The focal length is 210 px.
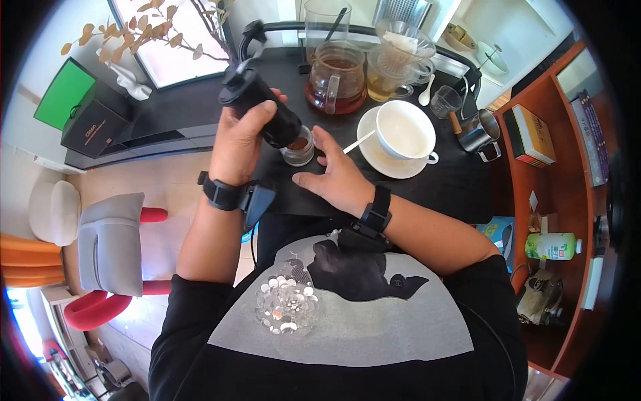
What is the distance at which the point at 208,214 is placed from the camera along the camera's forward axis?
24.5 cm

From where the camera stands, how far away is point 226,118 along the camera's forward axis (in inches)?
8.57

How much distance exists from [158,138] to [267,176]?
85.7 cm

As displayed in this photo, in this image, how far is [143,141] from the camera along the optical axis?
0.84m

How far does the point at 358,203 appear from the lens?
255 mm

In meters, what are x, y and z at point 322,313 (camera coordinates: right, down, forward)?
(0.013, 0.108, 0.176)

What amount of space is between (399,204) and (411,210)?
0.72 inches

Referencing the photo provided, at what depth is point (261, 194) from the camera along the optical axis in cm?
24.8

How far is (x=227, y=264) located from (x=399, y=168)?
1.066ft

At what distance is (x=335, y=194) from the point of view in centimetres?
26.2

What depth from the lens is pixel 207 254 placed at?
0.837ft

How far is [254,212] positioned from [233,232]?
0.05 metres

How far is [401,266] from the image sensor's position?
0.673 ft

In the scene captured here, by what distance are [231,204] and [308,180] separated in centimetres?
10.8

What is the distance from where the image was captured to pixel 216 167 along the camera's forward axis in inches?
8.66

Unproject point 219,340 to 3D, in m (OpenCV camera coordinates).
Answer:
(-0.079, 0.123, 0.137)

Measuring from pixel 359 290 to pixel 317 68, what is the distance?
12.77 inches

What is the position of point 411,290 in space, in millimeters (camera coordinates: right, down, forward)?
(101, 89, 172)
